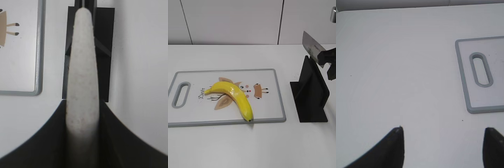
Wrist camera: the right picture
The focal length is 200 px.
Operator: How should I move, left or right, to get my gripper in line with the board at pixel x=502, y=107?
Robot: With respect to the fingers, the board at pixel x=502, y=107 is located on the right.
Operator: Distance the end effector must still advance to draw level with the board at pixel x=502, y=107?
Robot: The remaining forward travel before the fingers are even with the board at pixel x=502, y=107 is 24.9 centimetres.
